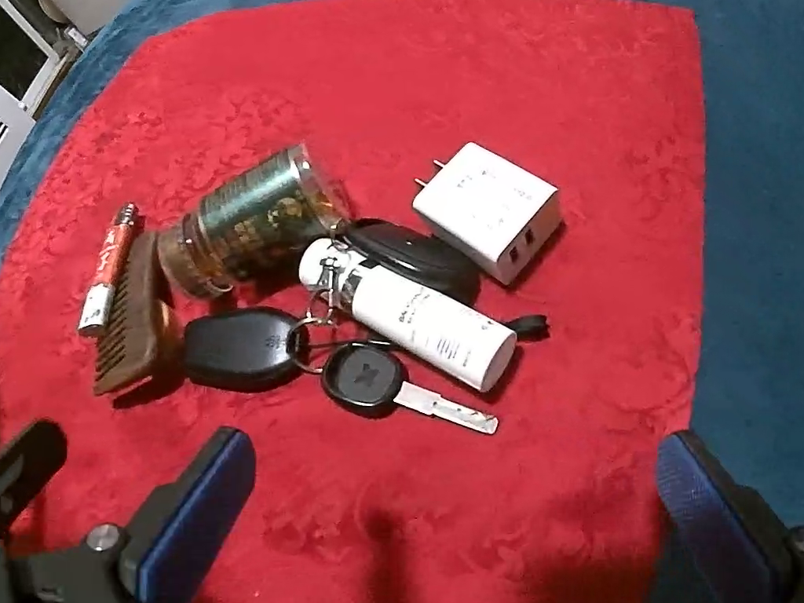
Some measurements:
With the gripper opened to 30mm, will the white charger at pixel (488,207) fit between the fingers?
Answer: nope
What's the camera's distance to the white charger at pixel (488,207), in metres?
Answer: Roughly 0.180m from the viewpoint.
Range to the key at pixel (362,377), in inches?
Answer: 7.1in or so.
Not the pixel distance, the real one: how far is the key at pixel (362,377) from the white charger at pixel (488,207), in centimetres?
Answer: Around 8.0cm, point to point.
